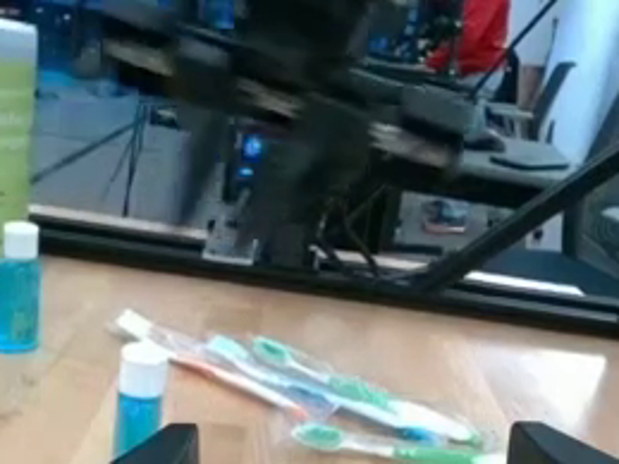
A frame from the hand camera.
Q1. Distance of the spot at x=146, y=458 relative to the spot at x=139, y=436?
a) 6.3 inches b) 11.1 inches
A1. b) 11.1 inches

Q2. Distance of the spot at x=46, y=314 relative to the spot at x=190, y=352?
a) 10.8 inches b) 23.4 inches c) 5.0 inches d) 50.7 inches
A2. c) 5.0 inches

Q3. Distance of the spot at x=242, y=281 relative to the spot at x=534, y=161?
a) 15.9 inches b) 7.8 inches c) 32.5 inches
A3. c) 32.5 inches

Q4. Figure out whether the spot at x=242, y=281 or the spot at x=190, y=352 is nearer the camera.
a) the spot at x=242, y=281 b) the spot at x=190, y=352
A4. b) the spot at x=190, y=352

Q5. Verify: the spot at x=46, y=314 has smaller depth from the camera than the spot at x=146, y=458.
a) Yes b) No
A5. b) No

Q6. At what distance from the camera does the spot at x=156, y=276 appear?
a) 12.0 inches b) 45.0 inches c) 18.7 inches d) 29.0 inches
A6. d) 29.0 inches

